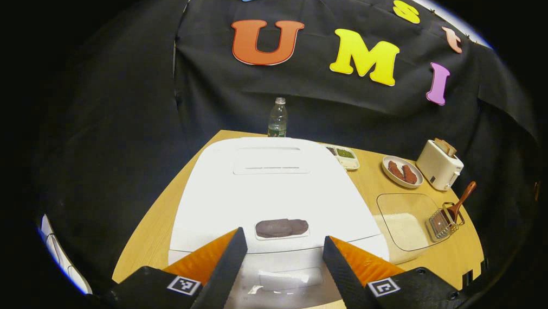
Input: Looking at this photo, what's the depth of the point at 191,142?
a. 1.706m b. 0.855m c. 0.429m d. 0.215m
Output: b.
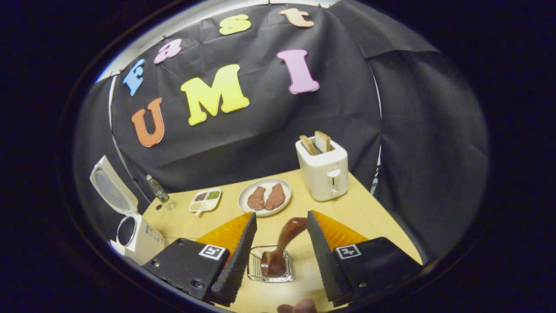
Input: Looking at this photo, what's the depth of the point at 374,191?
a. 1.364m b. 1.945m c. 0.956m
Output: c.
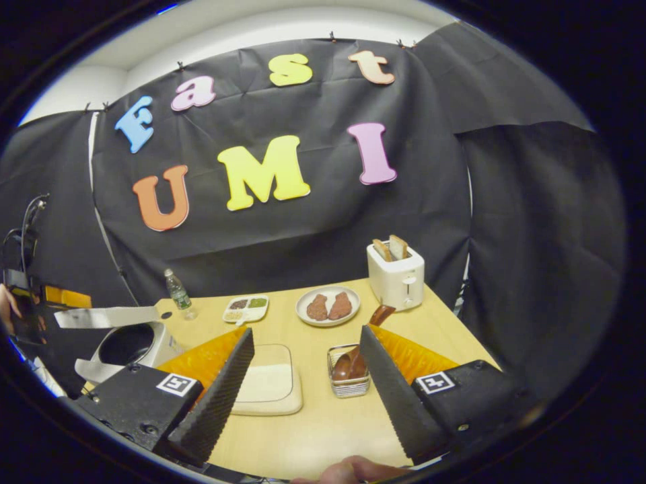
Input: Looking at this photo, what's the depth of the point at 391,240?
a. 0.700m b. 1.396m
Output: a.
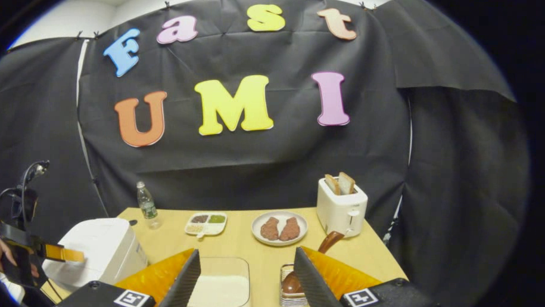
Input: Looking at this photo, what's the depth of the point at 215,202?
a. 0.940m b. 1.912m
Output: a.
